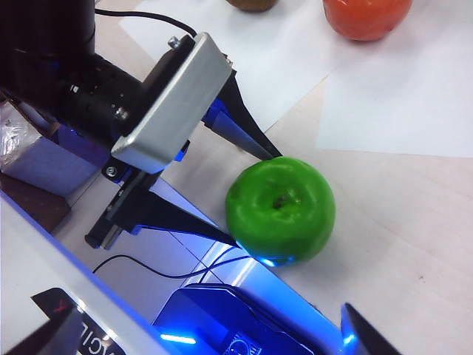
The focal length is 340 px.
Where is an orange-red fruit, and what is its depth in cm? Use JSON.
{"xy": [366, 16], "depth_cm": 28.6}
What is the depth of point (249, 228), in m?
0.224
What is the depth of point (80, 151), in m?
1.205
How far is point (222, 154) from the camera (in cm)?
33.4
